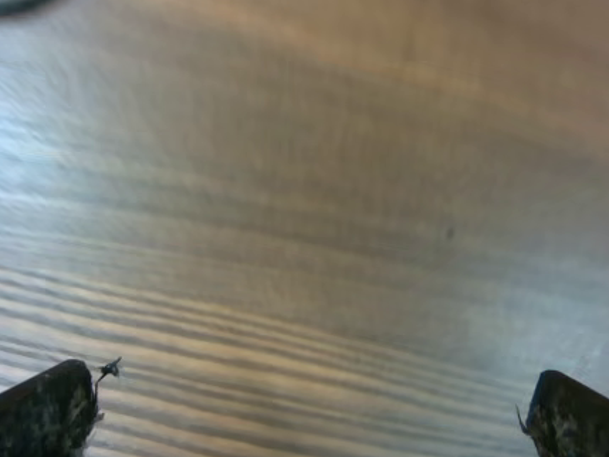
[request] What's the depth to point 205,203?
[reply] 20.1 cm
[request] Please report the distance between the lens and point 287,365.
[reply] 20.5 cm
[request] Which is the closer of the two, point 547,297 or point 240,334?
[reply] Point 240,334
